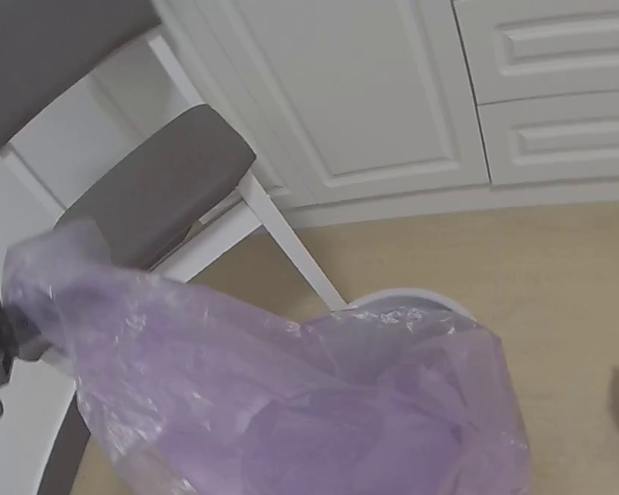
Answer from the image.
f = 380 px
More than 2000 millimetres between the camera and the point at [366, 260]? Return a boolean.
False
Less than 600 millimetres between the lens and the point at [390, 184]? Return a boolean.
False
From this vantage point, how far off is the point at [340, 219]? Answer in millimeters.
962 millimetres
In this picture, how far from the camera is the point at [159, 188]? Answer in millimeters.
478 millimetres
